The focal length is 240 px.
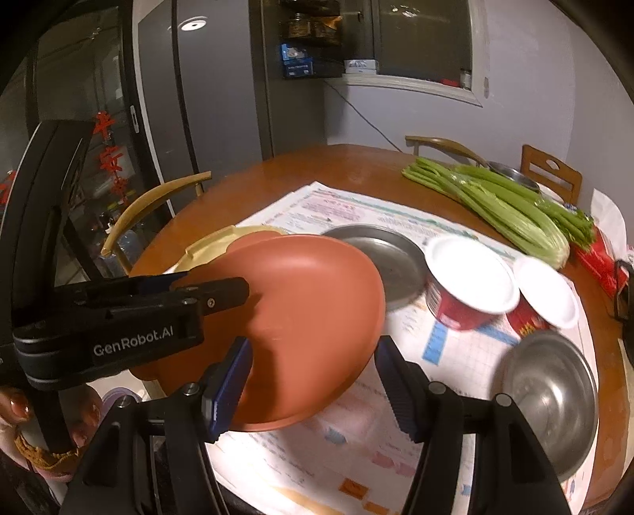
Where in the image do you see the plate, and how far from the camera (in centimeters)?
(309, 297), 16.1 centimeters

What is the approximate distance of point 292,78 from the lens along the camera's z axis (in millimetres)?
806

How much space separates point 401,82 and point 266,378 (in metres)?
1.486

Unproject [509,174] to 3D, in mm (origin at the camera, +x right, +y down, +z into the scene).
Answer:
(542, -283, 465)

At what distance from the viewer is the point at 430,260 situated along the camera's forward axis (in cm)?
20.1

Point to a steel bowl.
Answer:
[555,396]

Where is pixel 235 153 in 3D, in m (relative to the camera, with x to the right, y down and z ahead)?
(-0.358, -0.556, 0.955)

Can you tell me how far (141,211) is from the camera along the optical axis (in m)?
0.598

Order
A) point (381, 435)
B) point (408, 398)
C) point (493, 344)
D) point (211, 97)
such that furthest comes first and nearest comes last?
point (211, 97)
point (493, 344)
point (381, 435)
point (408, 398)

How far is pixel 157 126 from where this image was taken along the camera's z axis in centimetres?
102.3

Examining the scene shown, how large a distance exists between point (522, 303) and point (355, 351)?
0.654 feet

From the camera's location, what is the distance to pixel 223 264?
170mm

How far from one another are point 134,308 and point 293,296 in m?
0.106

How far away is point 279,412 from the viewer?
0.353 ft

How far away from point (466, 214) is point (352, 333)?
0.395 m

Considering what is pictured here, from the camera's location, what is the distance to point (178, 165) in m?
1.168

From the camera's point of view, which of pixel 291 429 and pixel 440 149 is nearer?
pixel 291 429

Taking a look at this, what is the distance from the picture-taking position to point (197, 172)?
1133 mm

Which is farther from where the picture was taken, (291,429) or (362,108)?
(362,108)
